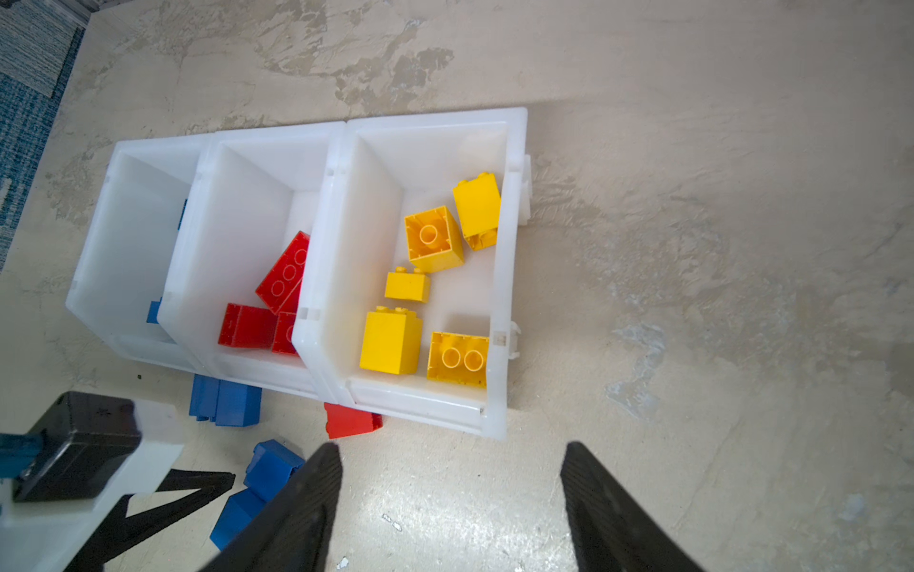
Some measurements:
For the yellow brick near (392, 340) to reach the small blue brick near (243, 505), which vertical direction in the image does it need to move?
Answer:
Down.
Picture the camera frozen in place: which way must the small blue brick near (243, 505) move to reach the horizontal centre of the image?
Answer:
Right.
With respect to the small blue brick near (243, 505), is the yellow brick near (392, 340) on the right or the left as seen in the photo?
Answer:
Right.
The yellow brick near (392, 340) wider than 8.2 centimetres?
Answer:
No.
